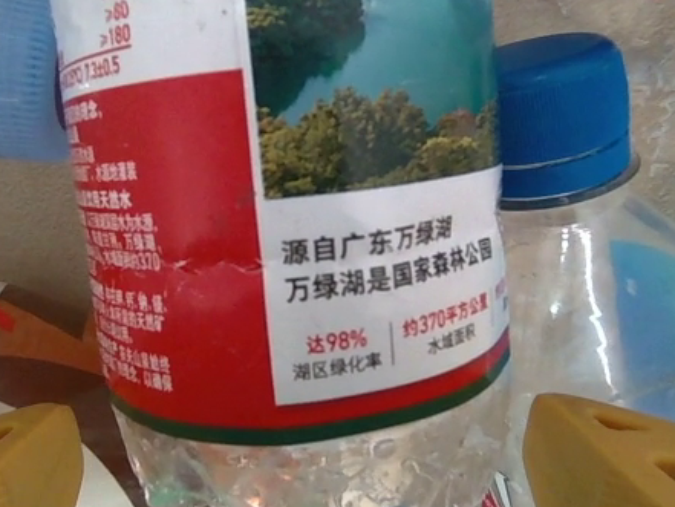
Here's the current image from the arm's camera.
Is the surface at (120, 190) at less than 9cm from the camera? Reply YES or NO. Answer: YES
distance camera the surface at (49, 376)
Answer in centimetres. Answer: 10.2cm
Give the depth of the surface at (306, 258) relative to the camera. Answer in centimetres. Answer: 6.0cm
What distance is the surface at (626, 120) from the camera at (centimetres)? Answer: 9.7cm
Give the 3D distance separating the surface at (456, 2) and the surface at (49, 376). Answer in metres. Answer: 0.088m
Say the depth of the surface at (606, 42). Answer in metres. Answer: 0.095m
